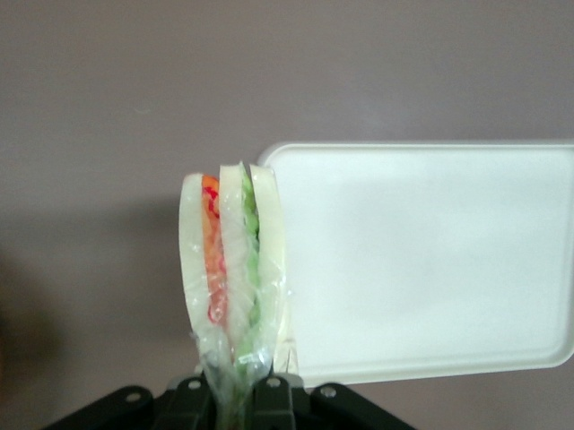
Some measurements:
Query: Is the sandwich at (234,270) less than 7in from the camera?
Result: Yes.
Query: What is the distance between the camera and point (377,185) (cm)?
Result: 38.1cm.
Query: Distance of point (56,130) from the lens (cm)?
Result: 34.3cm.
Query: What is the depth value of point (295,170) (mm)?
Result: 370mm.
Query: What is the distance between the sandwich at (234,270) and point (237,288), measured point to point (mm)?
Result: 8mm.
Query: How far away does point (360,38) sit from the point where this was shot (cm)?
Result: 36.4cm.
